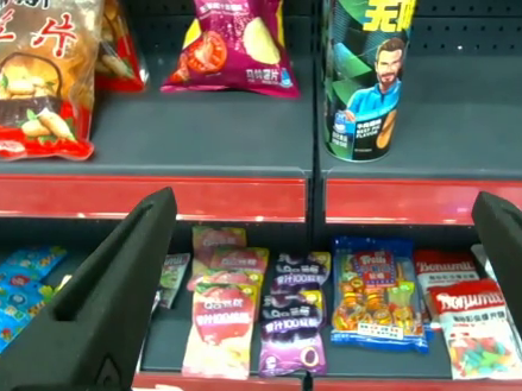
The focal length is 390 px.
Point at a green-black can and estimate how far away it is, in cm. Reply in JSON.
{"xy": [364, 77], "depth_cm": 31.2}
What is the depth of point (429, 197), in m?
0.348
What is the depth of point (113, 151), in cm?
38.1
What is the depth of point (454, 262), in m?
0.777
